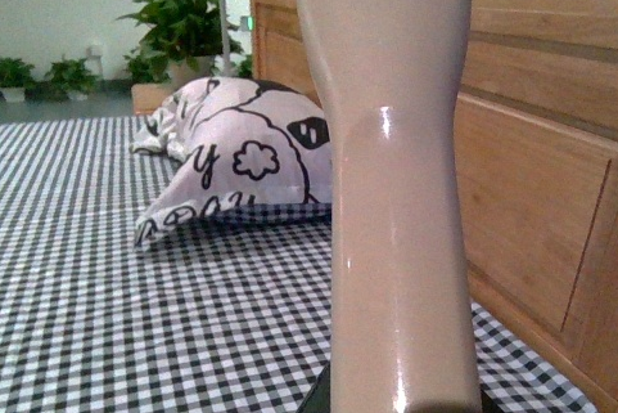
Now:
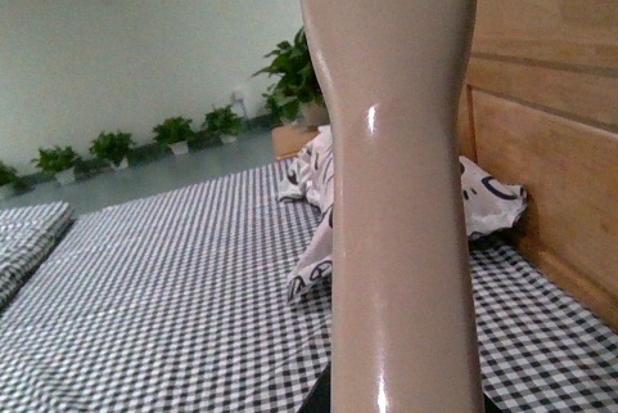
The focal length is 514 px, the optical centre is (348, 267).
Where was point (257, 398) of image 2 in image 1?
[88, 343]
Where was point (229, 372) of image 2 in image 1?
[52, 315]
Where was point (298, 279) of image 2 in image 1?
[149, 223]
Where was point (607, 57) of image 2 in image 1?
[500, 25]
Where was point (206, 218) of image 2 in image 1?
[40, 157]
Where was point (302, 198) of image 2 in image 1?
[161, 152]
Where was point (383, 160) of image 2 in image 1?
moved
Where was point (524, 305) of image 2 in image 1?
hidden
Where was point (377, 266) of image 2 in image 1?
moved
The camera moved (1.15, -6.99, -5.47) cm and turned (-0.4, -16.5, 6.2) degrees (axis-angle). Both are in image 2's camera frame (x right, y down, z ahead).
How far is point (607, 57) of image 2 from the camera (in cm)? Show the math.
Match in image 1: (500, 25)
Lens distortion: small
Corrected for the turn = (500, 25) rotated by (0.4, 16.5, -6.2) degrees = (649, -38)
Parallax in y = -38 - 57 = -95 px
Pixels from centre = -38 - 267 = -305 px
Depth = (focal length × move down - pixels from centre × move ahead) / parallax = (514 × (-6.99) - (-305) × (-5.47)) / (-95) = (-3592.86 - 1668.35) / (-95) = -5261.21 / (-95) = 55.4 cm
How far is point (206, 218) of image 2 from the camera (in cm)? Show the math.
Match in image 1: (40, 157)
Lens distortion: small
Corrected for the turn = (40, 157) rotated by (0.4, 16.5, -6.2) degrees = (207, 189)
Parallax in y = 189 - 218 = -29 px
Pixels from centre = 189 - 267 = -78 px
Depth = (focal length × move down - pixels from centre × move ahead) / parallax = (514 × (-6.99) - (-78) × (-5.47)) / (-29) = (-3592.86 - 426.66) / (-29) = -4019.52 / (-29) = 138.6 cm
